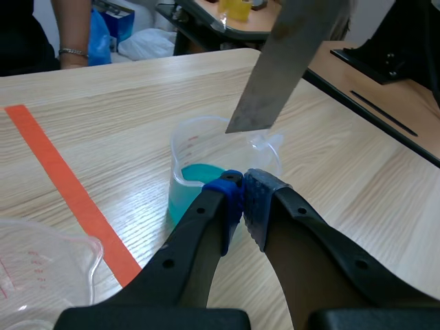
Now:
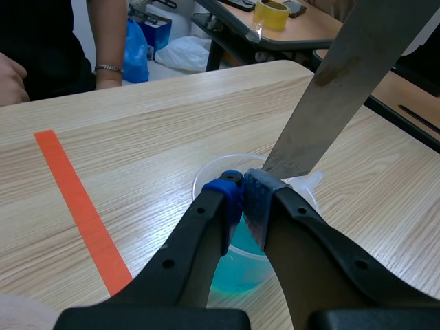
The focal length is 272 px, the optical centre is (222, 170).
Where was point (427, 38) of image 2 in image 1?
[374, 33]
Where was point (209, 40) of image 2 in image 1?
[174, 33]
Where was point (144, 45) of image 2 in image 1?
[107, 36]
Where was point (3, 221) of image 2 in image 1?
out of view
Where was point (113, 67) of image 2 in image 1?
[79, 51]
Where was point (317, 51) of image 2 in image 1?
hidden
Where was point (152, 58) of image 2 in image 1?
[115, 50]
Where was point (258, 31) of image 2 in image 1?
[223, 21]
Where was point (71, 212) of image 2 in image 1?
[50, 178]
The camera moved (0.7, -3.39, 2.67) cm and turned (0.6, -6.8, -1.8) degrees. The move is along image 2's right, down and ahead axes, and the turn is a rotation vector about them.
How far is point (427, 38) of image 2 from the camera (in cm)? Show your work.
Match in image 1: (374, 33)
Lens distortion: small
Without the rotation = (374, 33) rotated by (-0.6, 6.8, 1.8) degrees = (423, 32)
Disparity in y = 32 - 38 = -6 px, too small to triangulate
Depth by eye ≈ 73.7 cm
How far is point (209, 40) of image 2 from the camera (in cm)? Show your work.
Match in image 1: (174, 33)
Lens distortion: small
Without the rotation = (174, 33) rotated by (-0.6, 6.8, 1.8) degrees = (211, 37)
Disparity in y = 37 - 40 = -3 px, too small to triangulate
Depth by eye ≈ 191.3 cm
